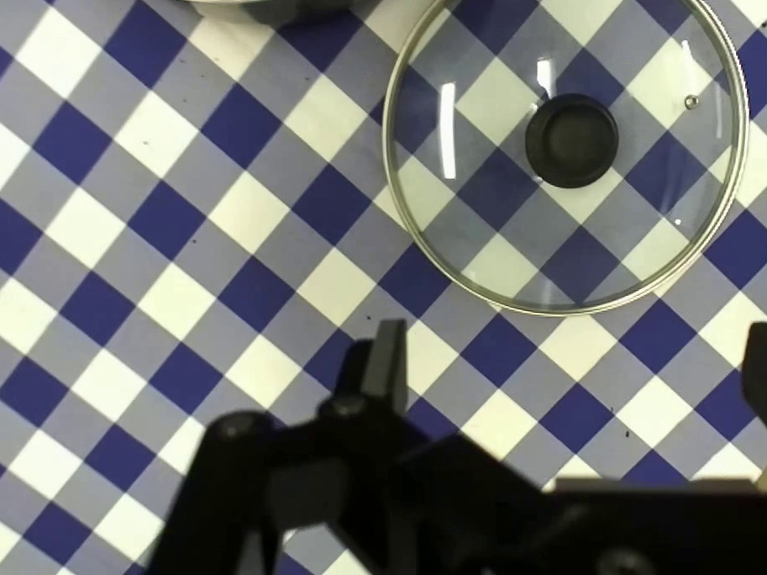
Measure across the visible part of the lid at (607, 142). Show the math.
True size ≈ 24.7 cm
Opposite edges: (383, 142), (746, 142)
Size in pixels = 746 - 383 = 363 px
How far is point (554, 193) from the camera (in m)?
0.432
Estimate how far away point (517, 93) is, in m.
0.418
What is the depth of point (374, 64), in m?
0.415
